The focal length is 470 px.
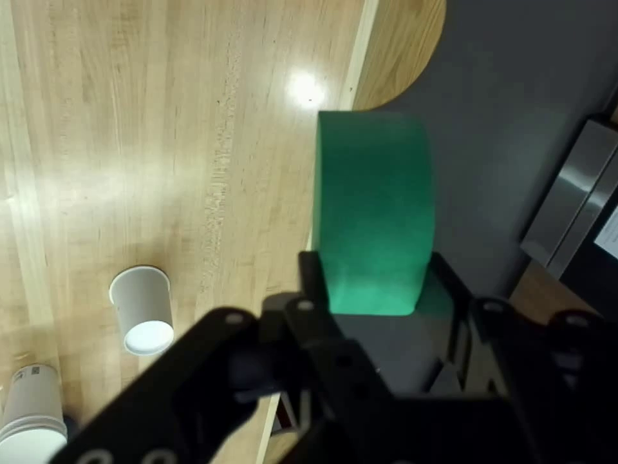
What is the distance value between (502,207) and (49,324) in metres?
2.60

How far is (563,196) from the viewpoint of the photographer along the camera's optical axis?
2.77 meters

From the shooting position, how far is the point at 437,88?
2.08m

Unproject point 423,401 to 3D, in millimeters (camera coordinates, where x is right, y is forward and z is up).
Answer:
(23, 95, -34)

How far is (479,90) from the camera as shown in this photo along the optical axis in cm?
218.5

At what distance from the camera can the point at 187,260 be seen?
65.1 cm

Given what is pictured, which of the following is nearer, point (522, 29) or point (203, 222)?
point (203, 222)

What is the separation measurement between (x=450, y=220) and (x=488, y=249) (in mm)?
484

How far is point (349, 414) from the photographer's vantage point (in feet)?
0.27

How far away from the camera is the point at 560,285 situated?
2923 millimetres

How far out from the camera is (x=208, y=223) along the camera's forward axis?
63.1 centimetres

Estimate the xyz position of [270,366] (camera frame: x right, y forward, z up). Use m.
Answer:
(-0.010, 0.116, -0.033)

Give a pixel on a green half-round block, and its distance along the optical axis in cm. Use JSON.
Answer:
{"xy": [377, 212], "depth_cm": 16.3}

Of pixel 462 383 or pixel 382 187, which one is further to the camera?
pixel 382 187

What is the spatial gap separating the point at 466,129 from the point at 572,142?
0.81 metres

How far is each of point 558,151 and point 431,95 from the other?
1056mm

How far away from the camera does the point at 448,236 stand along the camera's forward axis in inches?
105.57
